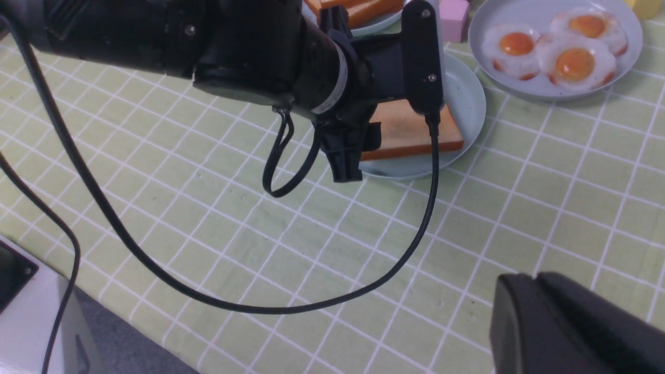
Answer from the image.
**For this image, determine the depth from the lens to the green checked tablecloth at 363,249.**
It's 48.2 cm away.

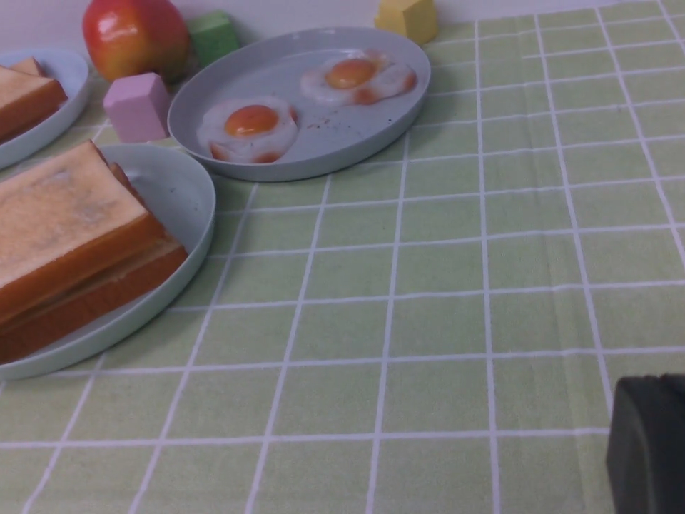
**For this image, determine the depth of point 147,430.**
It's 29.6 cm away.

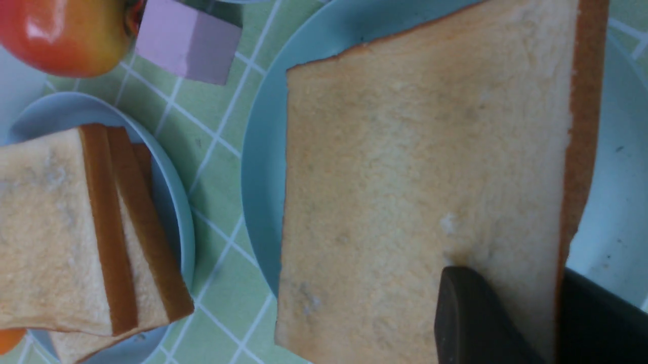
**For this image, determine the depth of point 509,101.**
It's 10.9 cm away.

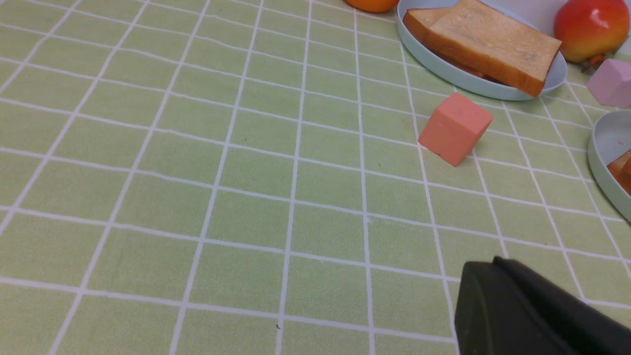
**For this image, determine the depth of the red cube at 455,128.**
It's 31.5 cm away.

